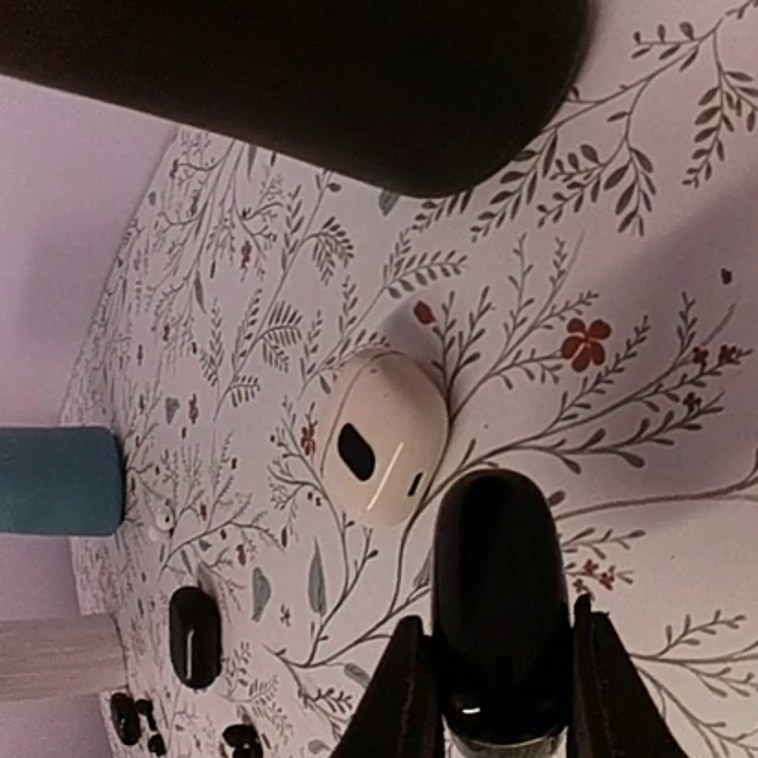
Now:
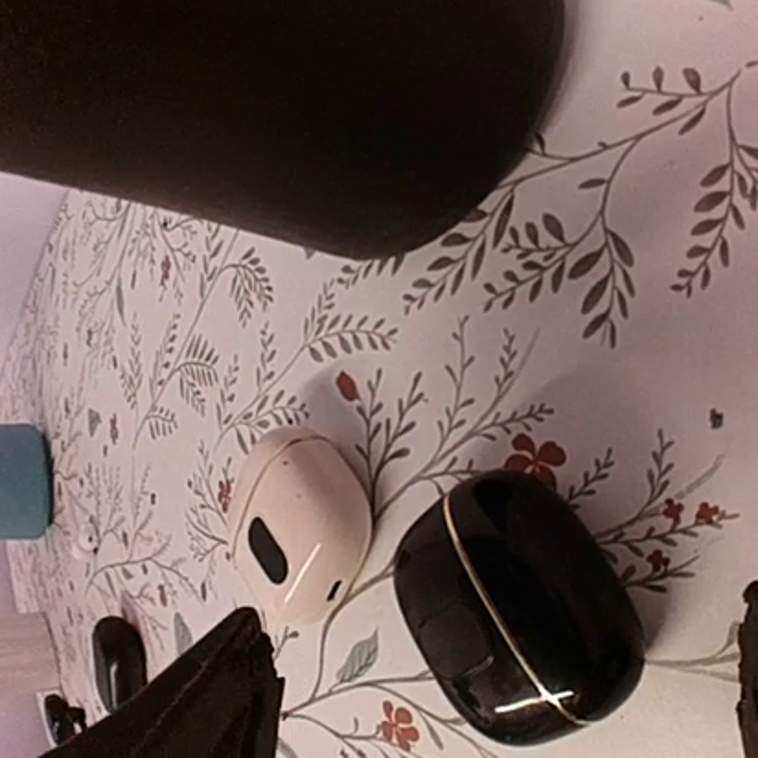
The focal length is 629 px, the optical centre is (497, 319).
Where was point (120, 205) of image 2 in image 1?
[195, 207]
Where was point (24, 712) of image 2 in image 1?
[89, 713]
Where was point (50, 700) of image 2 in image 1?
[116, 697]
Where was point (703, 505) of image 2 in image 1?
[723, 347]
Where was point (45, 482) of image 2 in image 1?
[117, 481]
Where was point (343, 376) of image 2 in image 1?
[419, 305]
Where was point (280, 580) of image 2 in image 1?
[367, 476]
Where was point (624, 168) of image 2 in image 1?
[641, 101]
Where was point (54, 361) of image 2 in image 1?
[127, 364]
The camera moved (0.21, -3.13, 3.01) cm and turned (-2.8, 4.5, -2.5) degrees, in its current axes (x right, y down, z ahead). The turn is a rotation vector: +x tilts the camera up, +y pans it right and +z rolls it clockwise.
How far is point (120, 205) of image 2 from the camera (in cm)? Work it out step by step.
Match in image 1: (195, 207)
Lens distortion: too large to triangulate
Depth by eye ≈ 31.9 cm
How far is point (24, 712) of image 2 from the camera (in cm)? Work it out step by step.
Match in image 1: (89, 713)
Lens distortion: too large to triangulate
Depth by eye ≈ 56.7 cm
